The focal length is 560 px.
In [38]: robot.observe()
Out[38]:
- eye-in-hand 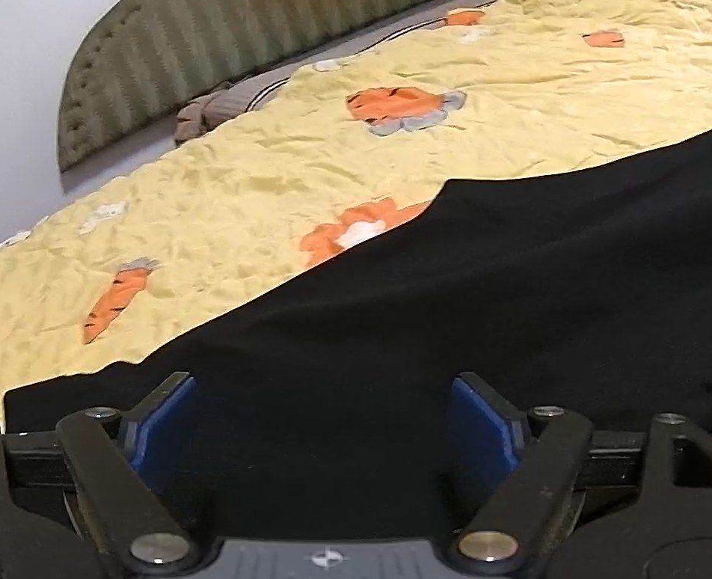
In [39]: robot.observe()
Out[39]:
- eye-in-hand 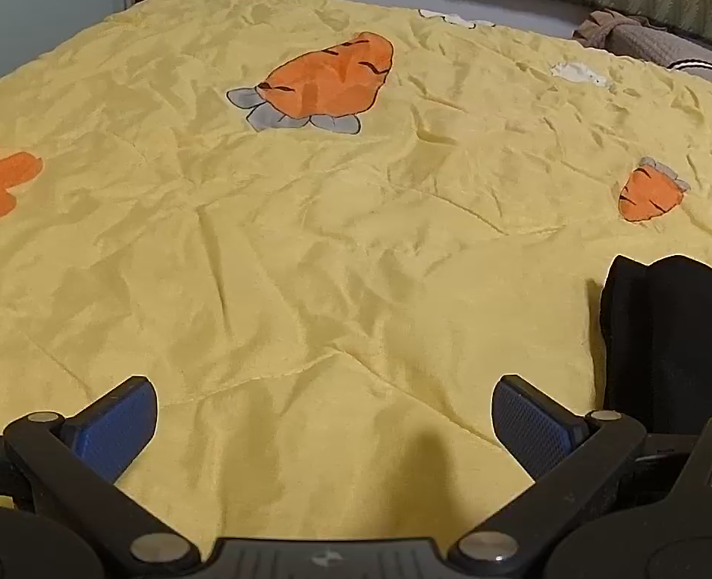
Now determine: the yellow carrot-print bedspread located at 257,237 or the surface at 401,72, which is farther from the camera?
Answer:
surface at 401,72
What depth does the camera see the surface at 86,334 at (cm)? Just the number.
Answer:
19
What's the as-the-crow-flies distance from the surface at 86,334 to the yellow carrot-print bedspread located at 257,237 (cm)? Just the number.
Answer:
9
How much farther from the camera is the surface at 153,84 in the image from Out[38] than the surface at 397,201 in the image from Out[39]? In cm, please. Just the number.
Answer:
92
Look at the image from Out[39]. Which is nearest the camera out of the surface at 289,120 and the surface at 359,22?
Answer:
surface at 289,120
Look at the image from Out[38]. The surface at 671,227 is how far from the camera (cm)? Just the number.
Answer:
23
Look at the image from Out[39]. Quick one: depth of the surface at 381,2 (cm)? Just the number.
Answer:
117
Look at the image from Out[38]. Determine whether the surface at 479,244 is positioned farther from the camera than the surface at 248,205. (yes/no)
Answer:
No
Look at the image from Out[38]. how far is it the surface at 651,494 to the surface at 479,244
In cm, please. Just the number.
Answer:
22
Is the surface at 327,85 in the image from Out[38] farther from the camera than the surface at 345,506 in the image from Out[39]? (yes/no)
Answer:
Yes
